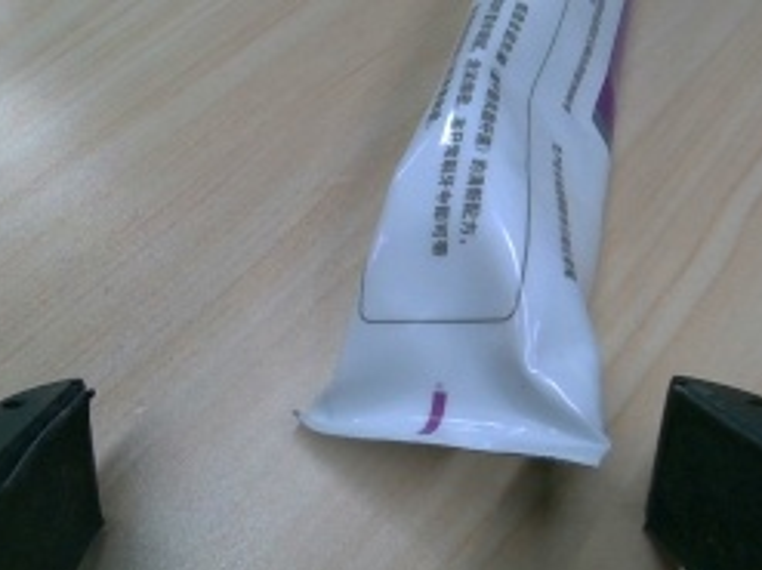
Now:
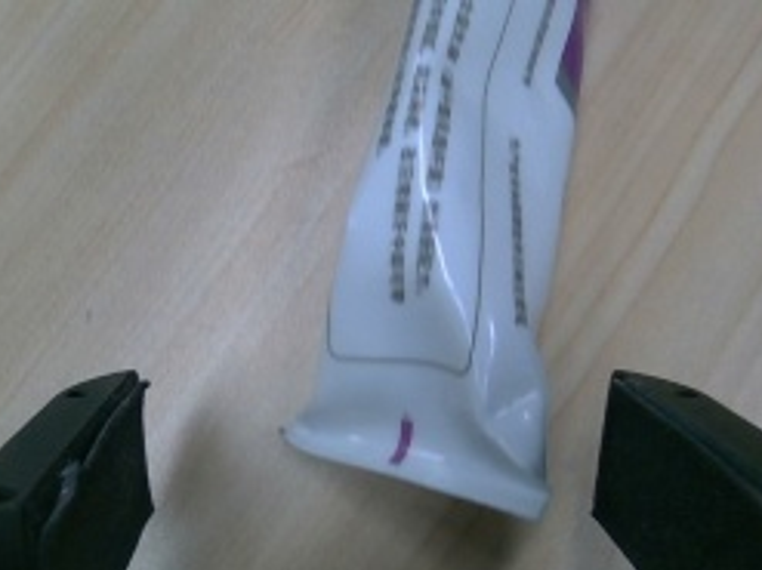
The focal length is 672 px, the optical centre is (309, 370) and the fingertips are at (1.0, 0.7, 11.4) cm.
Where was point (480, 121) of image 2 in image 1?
[525, 116]
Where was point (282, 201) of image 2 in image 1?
[321, 213]
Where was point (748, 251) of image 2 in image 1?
out of view
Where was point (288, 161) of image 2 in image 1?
[330, 183]
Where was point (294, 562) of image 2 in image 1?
[290, 568]
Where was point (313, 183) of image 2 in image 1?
[352, 201]
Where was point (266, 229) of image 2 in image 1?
[301, 235]
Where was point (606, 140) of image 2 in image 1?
[637, 195]
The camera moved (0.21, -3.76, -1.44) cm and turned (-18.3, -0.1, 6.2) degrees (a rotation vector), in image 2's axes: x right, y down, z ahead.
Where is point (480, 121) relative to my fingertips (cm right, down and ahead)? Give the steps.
Match in image 1: (525, 116)
Lens distortion: small
Without the rotation = (525, 116) rotated by (18.3, 0.1, -6.2) degrees = (524, -204)
Disparity in y = -204 - 121 = -325 px
Pixels from centre = -204 - 370 = -574 px
Depth = (focal length × move down - pixels from centre × move ahead) / disparity = (672 × (-3.76) - (-574) × (-1.44)) / (-325) = (-2526.72 - 826.56) / (-325) = -3353.28 / (-325) = 10.3 cm
Right of the camera = (x - centre x) × depth / focal length = (480 - 309) × 10.3 / 672 = 2.6 cm
Down from the camera = (y - centre y) × depth / focal length = (121 - 370) × 10.3 / 672 = -3.8 cm
Offset = (right, down, depth) - fingertips = (2.6, -3.8, 10.3) - (1.0, 0.7, 11.4) = (1.6, -4.5, -1.1) cm
Is that point where the fingertips would close? no
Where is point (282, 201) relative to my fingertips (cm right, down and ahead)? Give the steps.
Match in image 1: (321, 213)
Lens distortion: small
Without the rotation = (321, 213) rotated by (18.3, 0.1, -6.2) degrees = (292, -41)
Disparity in y = -41 - 201 = -242 px
Pixels from centre = -41 - 370 = -411 px
Depth = (focal length × move down - pixels from centre × move ahead) / disparity = (672 × (-3.76) - (-411) × (-1.44)) / (-242) = (-2526.72 - 591.84) / (-242) = -3118.56 / (-242) = 12.9 cm
Right of the camera = (x - centre x) × depth / focal length = (282 - 309) × 12.9 / 672 = -0.5 cm
Down from the camera = (y - centre y) × depth / focal length = (201 - 370) × 12.9 / 672 = -3.2 cm
Offset = (right, down, depth) - fingertips = (-0.5, -3.2, 12.9) - (1.0, 0.7, 11.4) = (-1.5, -3.9, 1.5) cm
Is that point where the fingertips would close? no
